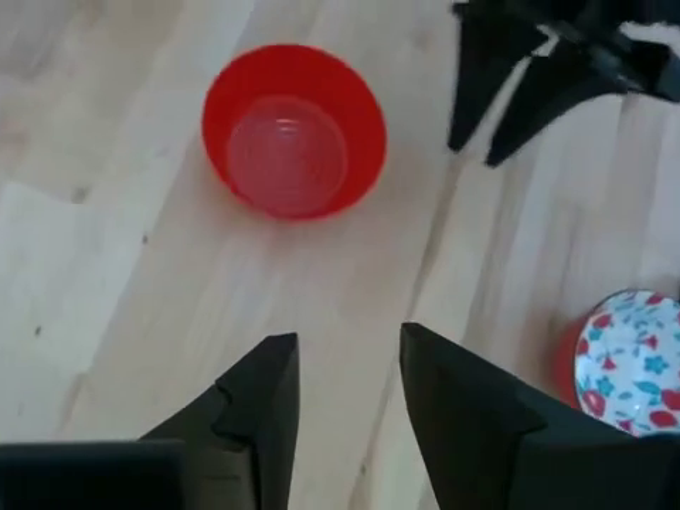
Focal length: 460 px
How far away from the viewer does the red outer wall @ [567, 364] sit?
Roughly 31.8 centimeters.

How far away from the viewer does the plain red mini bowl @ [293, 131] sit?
Roughly 33.2 centimeters.

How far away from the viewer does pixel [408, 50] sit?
Roughly 37.7 centimeters.

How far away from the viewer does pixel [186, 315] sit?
Roughly 29.1 centimeters.

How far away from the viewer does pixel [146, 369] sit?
Roughly 27.8 centimeters.

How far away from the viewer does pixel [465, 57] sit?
Roughly 26.3 centimeters.

